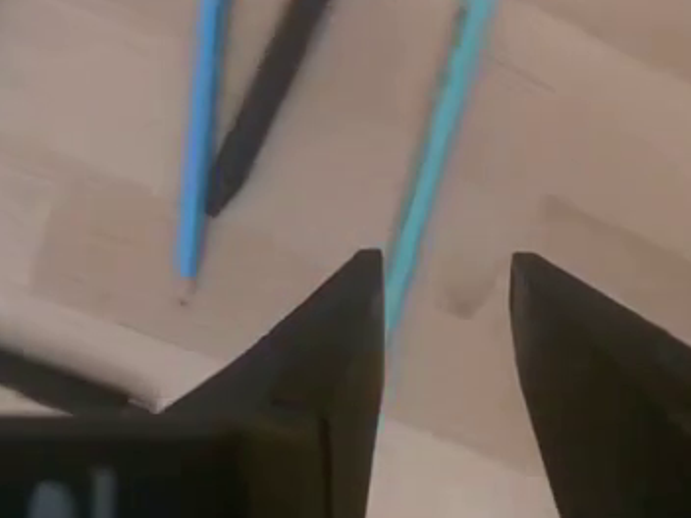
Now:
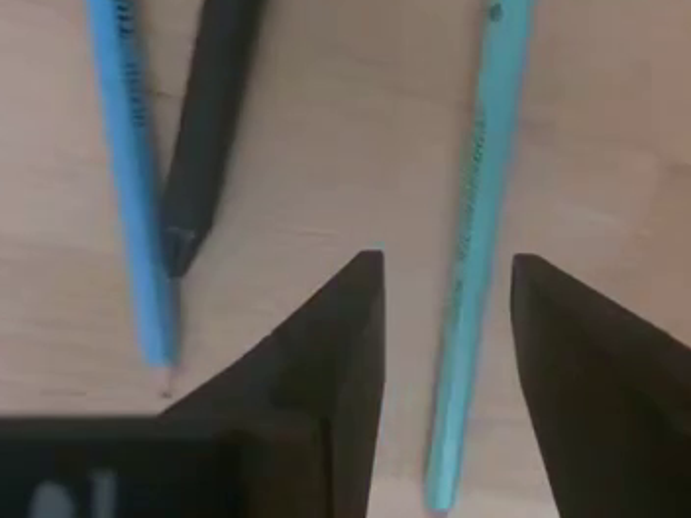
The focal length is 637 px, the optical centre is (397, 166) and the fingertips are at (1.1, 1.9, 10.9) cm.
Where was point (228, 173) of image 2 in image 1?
[261, 151]
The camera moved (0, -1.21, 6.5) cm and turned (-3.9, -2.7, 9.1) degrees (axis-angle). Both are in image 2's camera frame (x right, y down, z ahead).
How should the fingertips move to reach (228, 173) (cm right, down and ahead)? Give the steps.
Same point in image 1: (261, 151)
Lens distortion: small
Without the rotation = (261, 151) rotated by (3.9, 2.7, -9.1) degrees = (288, 127)
Shift in x = 288 − 228 = 60 px
Pixels from centre = 288 − 397 = -109 px
Depth = (focal length × move right − pixels from centre × move ahead) ÷ shift = (637 × 0 − (-109) × 6.5) ÷ 60 = (0 − (-708.5)) ÷ 60 = 708.5 ÷ 60 = 11.8 cm
Right of the camera = (x − centre x) × depth ÷ focal length = (228 − 397) × 11.8 ÷ 637 = -3.1 cm
Down from the camera = (y − centre y) × depth ÷ focal length = (173 − 166) × 11.8 ÷ 637 = 0.1 cm
Offset = (right, down, depth) − fingertips = (-3.1, 0.1, 11.8) − (1.1, 1.9, 10.9) = (-4.2, -1.8, 0.9) cm
Between the fingers? maybe
